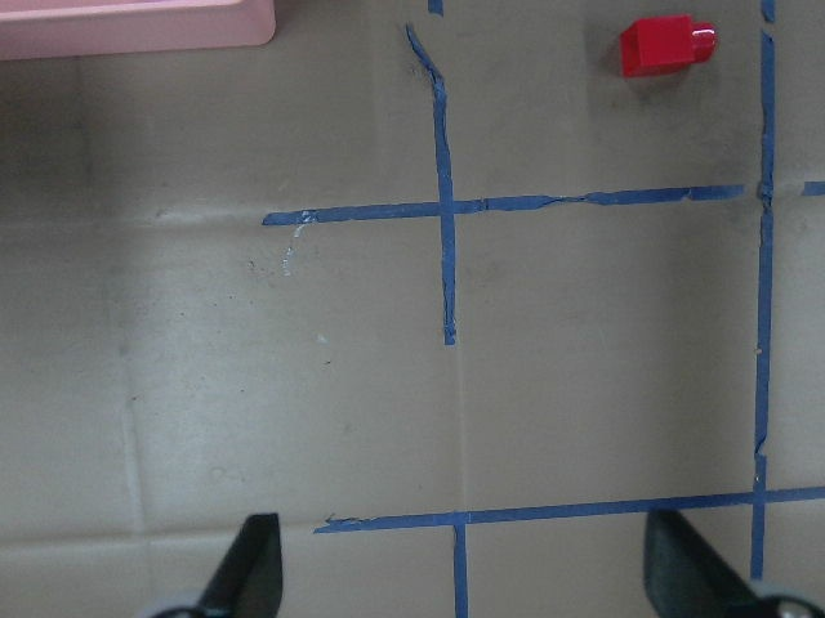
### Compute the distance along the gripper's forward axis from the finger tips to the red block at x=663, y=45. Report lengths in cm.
~25.5 cm

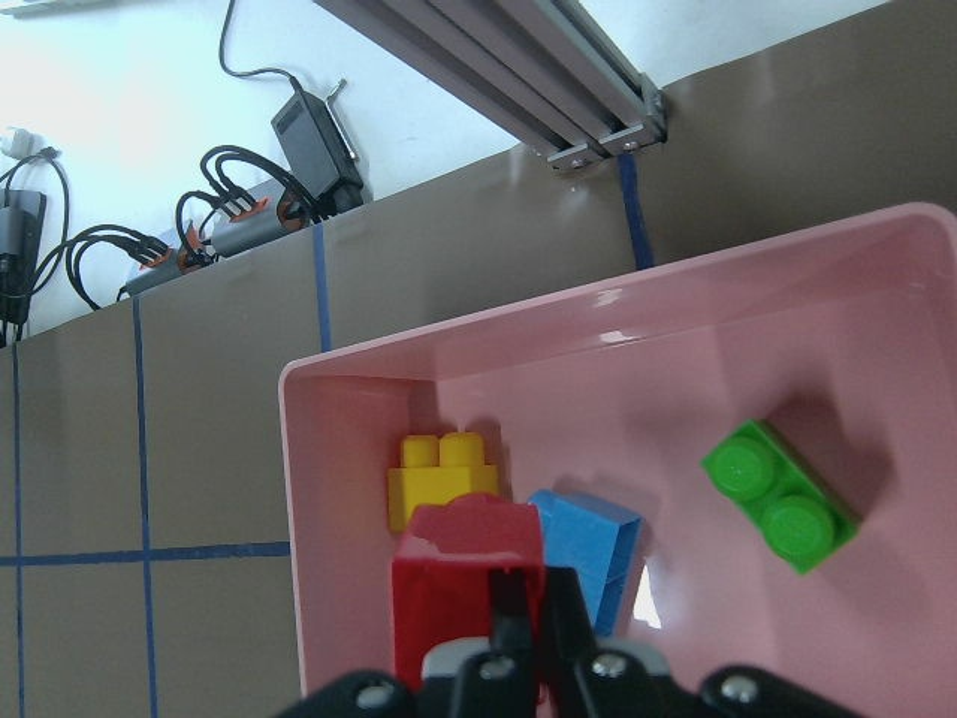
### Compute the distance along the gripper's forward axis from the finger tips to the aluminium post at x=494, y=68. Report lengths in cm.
~15.4 cm

